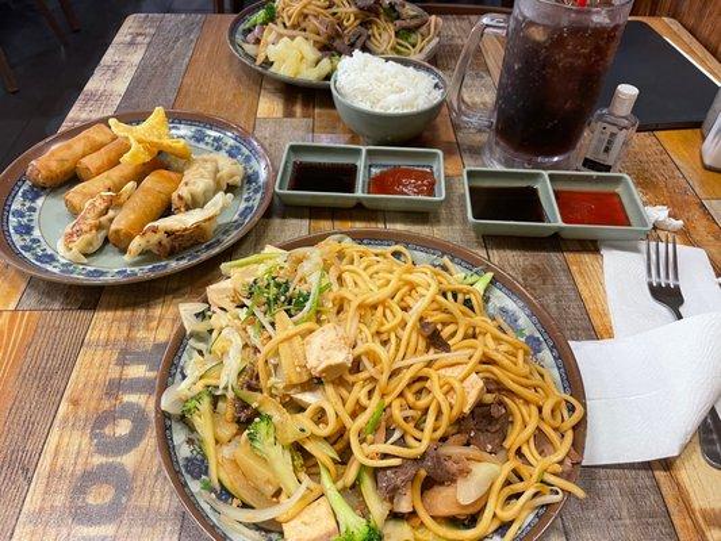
### For the white paper napkin at (649, 388) and the bowl of white rice at (387, 96), whose distance to the camera is larger? Answer in a sentence.
The bowl of white rice is the more distant one.

### Judging by the image, how wide do you think the bowl of white rice at (387, 96) is (cm)? Tell me briefly.
Around 10.4 cm, I'd say.

### What is the depth value of the small white rice bowl at (384, 84) (cm)? Answer in a sentence.
The camera is 74.2 cm from the small white rice bowl at (384, 84).

### Where along the depth axis is the onion slice at (256, 511), counting from the camera (cm)? Answer in a sentence.
That's 47.6 cm.

